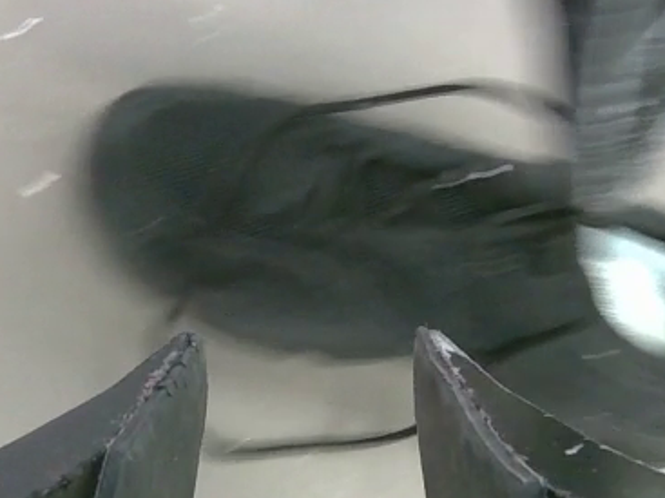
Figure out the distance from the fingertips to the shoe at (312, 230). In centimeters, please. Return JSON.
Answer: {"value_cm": 8.4}
